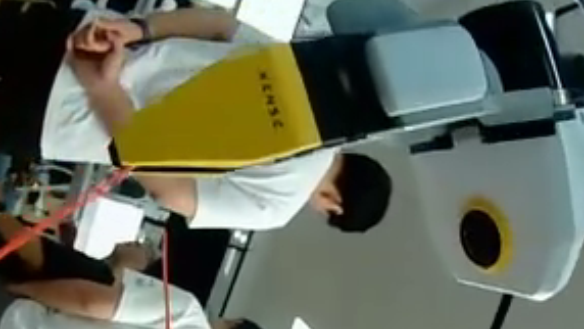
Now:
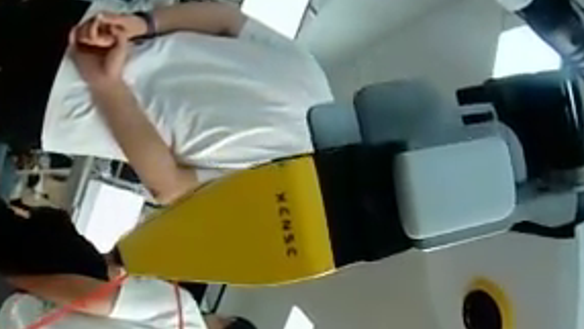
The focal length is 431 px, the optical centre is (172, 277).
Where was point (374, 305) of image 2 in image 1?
[377, 312]
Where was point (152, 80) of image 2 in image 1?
[148, 84]
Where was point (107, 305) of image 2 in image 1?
[109, 308]
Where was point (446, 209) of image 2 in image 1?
[420, 88]
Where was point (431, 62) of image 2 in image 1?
hidden
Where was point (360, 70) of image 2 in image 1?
hidden
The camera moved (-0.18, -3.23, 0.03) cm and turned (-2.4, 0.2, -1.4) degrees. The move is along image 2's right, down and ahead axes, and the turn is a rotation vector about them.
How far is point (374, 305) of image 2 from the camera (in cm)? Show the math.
Match in image 1: (377, 312)
Lens distortion: too large to triangulate
Depth by eye ≈ 265.3 cm
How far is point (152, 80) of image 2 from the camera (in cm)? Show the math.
Match in image 1: (148, 84)
Lens distortion: too large to triangulate
Depth by eye ≈ 79.1 cm
